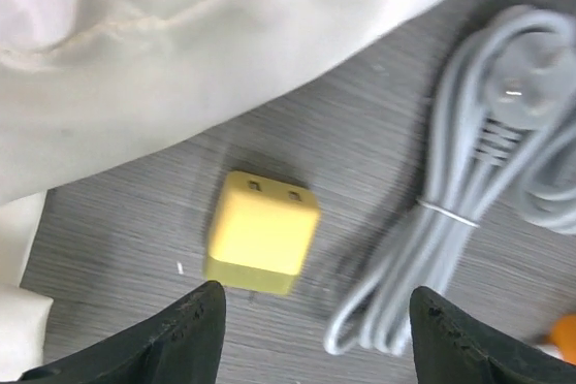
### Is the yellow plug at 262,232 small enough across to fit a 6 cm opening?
Yes.

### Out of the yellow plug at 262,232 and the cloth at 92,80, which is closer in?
The cloth.

